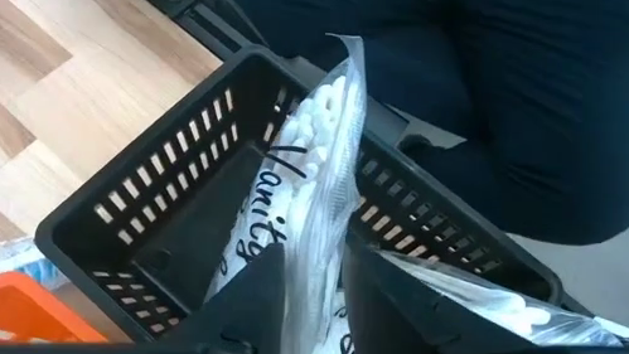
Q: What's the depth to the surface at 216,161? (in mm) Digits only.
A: 193
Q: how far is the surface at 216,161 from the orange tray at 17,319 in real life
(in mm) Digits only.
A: 101
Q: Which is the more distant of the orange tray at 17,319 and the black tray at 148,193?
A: black tray
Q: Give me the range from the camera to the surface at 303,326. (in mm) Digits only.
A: 105
